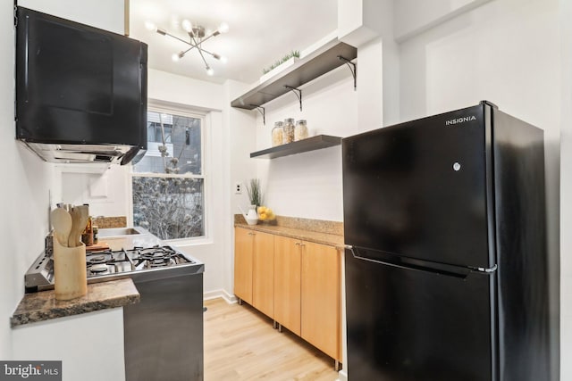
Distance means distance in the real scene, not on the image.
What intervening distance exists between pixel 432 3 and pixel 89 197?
3.34m

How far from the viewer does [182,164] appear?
3.66 metres

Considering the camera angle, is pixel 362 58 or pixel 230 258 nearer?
pixel 362 58

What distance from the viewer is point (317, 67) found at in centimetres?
258

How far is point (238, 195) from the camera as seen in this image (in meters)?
3.65

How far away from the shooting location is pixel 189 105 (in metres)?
3.54

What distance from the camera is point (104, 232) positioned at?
9.54ft

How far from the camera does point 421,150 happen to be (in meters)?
1.23

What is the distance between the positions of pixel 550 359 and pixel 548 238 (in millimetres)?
551

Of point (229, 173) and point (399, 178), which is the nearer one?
point (399, 178)

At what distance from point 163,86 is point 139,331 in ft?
8.94

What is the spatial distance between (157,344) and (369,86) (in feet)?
6.41

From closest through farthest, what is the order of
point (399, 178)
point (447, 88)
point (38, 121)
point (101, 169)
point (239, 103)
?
point (38, 121), point (399, 178), point (447, 88), point (101, 169), point (239, 103)

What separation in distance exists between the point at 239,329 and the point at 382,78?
248 cm

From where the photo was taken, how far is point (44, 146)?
3.79 ft

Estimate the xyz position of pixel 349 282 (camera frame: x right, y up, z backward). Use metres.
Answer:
(0.34, -0.49, -1.58)

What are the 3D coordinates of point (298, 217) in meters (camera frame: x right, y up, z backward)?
(0.13, -0.28, -3.07)

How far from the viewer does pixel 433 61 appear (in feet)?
6.08

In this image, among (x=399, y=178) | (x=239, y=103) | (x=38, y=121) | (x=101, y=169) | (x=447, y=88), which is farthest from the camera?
(x=239, y=103)

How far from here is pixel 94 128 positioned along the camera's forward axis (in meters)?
1.12

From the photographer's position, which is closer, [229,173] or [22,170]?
[22,170]

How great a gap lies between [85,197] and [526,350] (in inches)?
139

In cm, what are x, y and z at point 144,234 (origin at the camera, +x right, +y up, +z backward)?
(-130, -40, -273)
